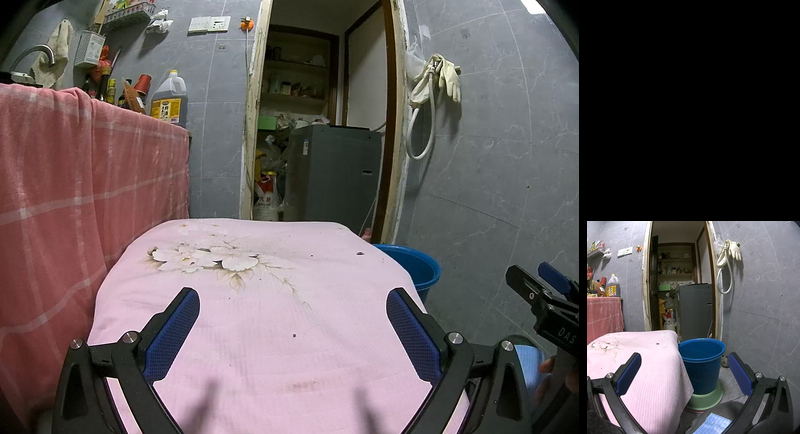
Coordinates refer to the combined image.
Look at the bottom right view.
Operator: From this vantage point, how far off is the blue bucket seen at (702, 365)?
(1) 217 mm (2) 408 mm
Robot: 2
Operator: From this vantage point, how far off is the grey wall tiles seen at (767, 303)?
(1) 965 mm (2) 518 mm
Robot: 2
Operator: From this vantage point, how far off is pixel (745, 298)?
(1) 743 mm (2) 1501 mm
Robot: 1
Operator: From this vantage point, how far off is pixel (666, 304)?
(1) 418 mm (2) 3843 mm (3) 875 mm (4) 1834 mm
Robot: 4
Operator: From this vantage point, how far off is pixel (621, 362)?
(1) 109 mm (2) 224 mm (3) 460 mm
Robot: 2
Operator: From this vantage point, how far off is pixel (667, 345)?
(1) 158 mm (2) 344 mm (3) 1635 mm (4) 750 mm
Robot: 2
